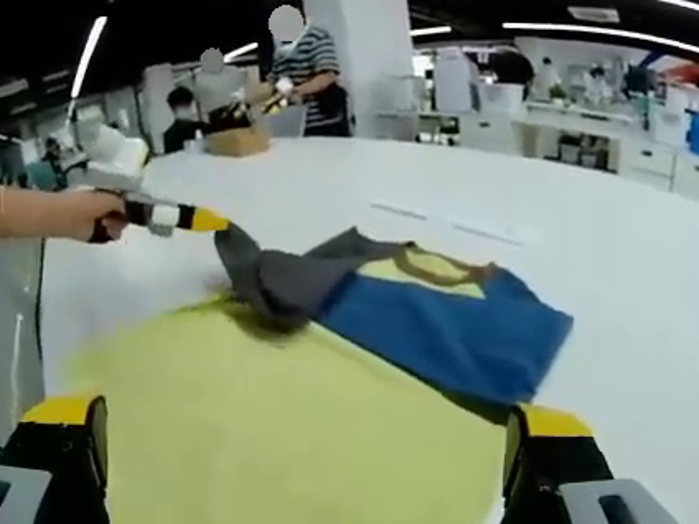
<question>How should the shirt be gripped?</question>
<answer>Pinch a edge of the fabric gently and lift it slowly so it doesn't bunch up.</answer>
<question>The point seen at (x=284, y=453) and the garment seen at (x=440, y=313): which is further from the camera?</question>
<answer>The garment</answer>
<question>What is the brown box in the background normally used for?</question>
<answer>Storing or carrying things</answer>
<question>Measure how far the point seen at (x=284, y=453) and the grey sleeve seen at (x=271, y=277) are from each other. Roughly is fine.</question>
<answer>18 centimeters</answer>
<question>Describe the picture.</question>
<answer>A hand-held gripper with a yellow tip holds the grey part of a yellow, blue and grey garment on a white table, with people and workbenches in the background.</answer>
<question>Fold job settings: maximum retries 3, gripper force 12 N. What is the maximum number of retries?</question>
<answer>3 retries</answer>
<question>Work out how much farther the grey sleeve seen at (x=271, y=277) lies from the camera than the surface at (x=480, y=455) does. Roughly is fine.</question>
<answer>16 centimeters</answer>
